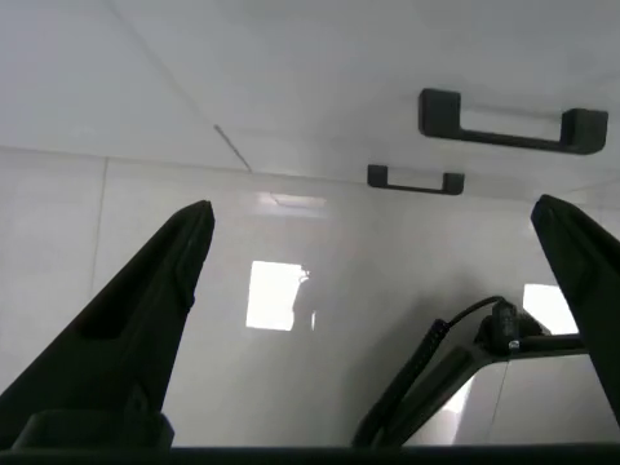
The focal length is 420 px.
(1) Along the viewing direction, how far away is the surface at [568, 280]? In inches, please. A rough figure will do. Just the number.
Solution: 4
(2) Along the viewing direction, how far away is the surface at [619, 314]? In inches, please. A rough figure will do. Just the number.
Solution: 3
(3) Along the viewing direction, how far away is the surface at [41, 403]? In inches, please. A rough figure will do. Just the number.
Solution: 3
(4) Along the viewing direction, how far away is the surface at [85, 384]? In inches, please. A rough figure will do. Just the number.
Solution: 3
(5) Along the viewing direction, how far away is the surface at [603, 291]? In inches, please. A rough figure will do. Just the number.
Solution: 4
(6) Along the viewing direction, how far away is the surface at [552, 216]? In inches, please. A rough figure will do. Just the number.
Solution: 4
